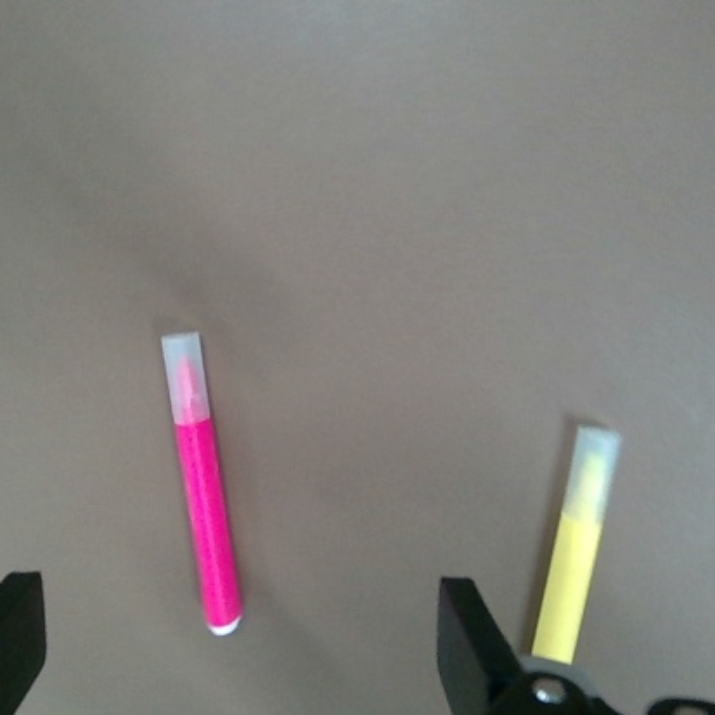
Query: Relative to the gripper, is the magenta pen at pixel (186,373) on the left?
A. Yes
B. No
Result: A.
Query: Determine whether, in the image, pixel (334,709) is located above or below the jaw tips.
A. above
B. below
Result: B.
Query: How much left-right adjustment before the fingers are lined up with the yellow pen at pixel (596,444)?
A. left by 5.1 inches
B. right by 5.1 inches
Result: B.
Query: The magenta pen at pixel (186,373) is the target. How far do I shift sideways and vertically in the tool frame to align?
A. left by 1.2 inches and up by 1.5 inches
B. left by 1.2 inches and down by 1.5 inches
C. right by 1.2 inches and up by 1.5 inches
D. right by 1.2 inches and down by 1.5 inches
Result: A.
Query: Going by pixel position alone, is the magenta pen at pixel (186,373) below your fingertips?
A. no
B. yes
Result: A.
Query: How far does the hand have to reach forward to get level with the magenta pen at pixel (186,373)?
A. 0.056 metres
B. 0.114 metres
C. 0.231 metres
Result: B.
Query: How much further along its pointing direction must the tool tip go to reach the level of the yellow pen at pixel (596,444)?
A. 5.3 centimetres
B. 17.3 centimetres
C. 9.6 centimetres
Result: C.
